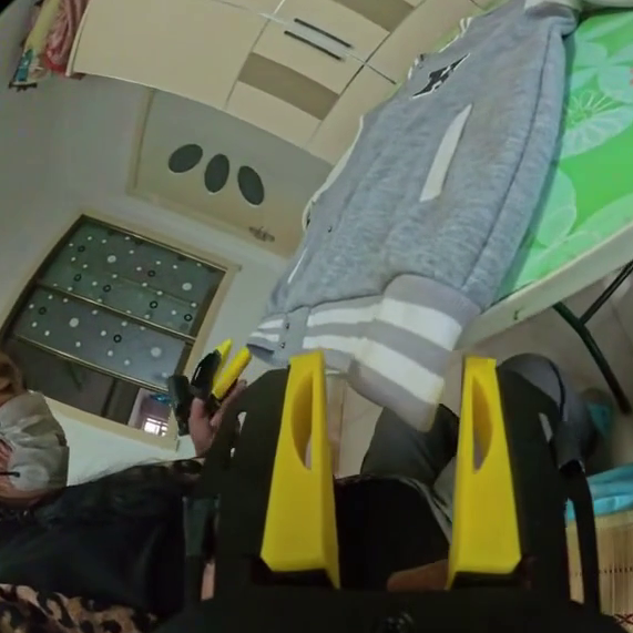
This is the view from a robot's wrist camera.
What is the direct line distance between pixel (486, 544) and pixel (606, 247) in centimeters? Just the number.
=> 12.5
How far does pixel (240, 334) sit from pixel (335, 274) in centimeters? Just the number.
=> 211.4
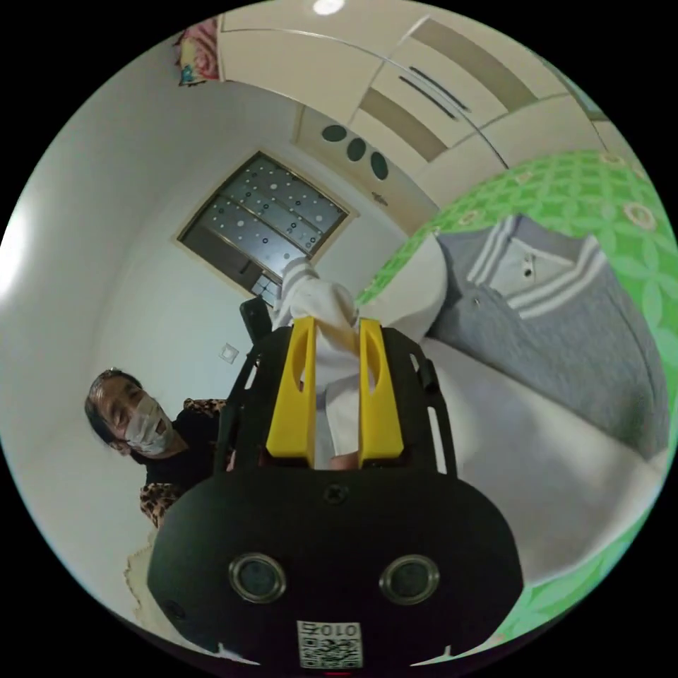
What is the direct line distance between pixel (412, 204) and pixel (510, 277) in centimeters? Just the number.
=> 191.5
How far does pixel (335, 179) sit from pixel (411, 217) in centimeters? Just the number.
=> 98.6
